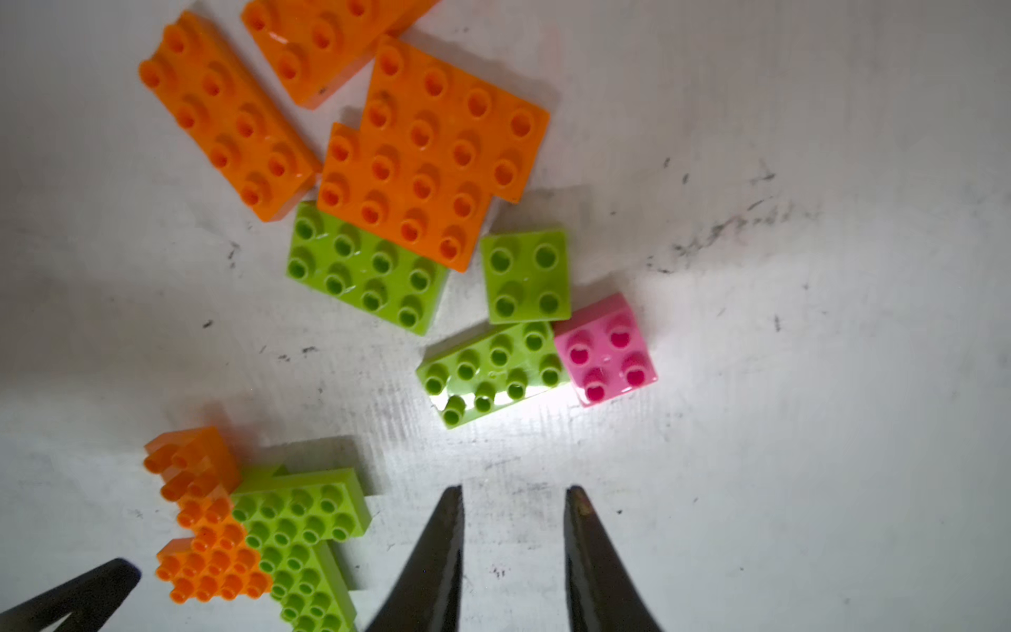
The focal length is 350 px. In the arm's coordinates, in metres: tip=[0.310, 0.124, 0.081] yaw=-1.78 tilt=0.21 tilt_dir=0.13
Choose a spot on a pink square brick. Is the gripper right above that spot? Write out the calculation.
Pink square brick: at (598, 341)
Where the gripper would land: (519, 396)
Gap right in the image: about 0.030 m
Gap up in the image: about 0.027 m
Image right, in the arm's axes = (cos(yaw), sin(yaw)) = (cos(-1.78), sin(-1.78)) = (-0.208, -0.978)
Image up, in the arm's axes = (-sin(yaw), cos(yaw)) = (0.978, -0.208)
Move = gap right * image right + gap up * image up = 0.030 * (-0.208, -0.978) + 0.027 * (0.978, -0.208) = (0.020, -0.035) m
Goal = tip + move = (0.310, 0.124) + (0.020, -0.035) = (0.330, 0.089) m
Distance to move = sqrt(0.020^2 + (-0.035)^2) = 0.040 m
Lined up (within 0.02 m)? 0.040 >= 0.02, so no
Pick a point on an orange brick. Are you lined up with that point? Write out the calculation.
Orange brick: at (195, 73)
Where the gripper would land: (519, 396)
Gap right in the image: about -0.125 m
Gap up in the image: about 0.119 m
Image right, in the arm's axes = (cos(yaw), sin(yaw)) = (cos(-1.78), sin(-1.78)) = (-0.208, -0.978)
Image up, in the arm's axes = (-sin(yaw), cos(yaw)) = (0.978, -0.208)
Move = gap right * image right + gap up * image up = -0.125 * (-0.208, -0.978) + 0.119 * (0.978, -0.208) = (0.142, 0.097) m
Goal = tip + move = (0.310, 0.124) + (0.142, 0.097) = (0.452, 0.221) m
Distance to move = sqrt(0.142^2 + 0.097^2) = 0.172 m
Lined up (within 0.02 m)? 0.172 >= 0.02, so no
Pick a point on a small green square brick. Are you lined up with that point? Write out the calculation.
Small green square brick: at (524, 259)
Where the gripper would land: (519, 396)
Gap right in the image: about 0.001 m
Gap up in the image: about 0.057 m
Image right, in the arm's axes = (cos(yaw), sin(yaw)) = (cos(-1.78), sin(-1.78)) = (-0.208, -0.978)
Image up, in the arm's axes = (-sin(yaw), cos(yaw)) = (0.978, -0.208)
Move = gap right * image right + gap up * image up = 0.001 * (-0.208, -0.978) + 0.057 * (0.978, -0.208) = (0.056, -0.013) m
Goal = tip + move = (0.310, 0.124) + (0.056, -0.013) = (0.366, 0.111) m
Distance to move = sqrt(0.056^2 + (-0.013)^2) = 0.057 m
Lined up (within 0.02 m)? 0.057 >= 0.02, so no
